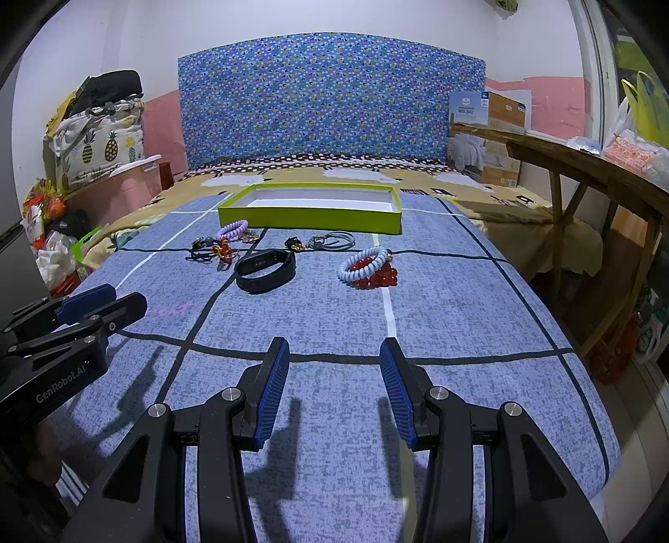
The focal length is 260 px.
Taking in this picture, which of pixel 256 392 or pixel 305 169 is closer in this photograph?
pixel 256 392

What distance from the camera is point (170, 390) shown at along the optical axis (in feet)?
0.451

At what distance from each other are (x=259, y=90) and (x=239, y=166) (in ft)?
1.661

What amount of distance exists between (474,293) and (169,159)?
1.818 metres

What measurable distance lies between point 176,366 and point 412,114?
1664mm

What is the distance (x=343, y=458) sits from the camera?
0.112 metres

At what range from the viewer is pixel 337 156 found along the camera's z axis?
1.405 meters

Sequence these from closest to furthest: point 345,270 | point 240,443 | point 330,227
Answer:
point 240,443
point 345,270
point 330,227

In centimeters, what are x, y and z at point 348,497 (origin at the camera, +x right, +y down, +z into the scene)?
(0.8, 10.7, 9.3)

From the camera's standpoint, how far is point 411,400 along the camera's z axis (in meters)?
0.073

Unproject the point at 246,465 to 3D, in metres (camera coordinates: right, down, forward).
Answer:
(-0.045, 0.098, 0.105)

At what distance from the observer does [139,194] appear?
892 mm

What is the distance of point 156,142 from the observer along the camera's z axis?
48.31 inches

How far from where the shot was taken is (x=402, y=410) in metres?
0.078

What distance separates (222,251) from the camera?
29.3cm

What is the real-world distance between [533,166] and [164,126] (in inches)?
88.19

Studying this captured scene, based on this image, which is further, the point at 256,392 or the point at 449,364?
the point at 449,364

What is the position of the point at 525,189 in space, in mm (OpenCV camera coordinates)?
(1092, -518, 1089)

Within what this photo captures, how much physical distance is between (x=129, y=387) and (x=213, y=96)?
1.678m

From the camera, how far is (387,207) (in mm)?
451

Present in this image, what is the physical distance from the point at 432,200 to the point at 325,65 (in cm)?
125.6

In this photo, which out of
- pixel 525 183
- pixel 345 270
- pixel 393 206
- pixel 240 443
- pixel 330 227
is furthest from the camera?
pixel 525 183

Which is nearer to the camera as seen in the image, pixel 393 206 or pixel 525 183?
pixel 393 206
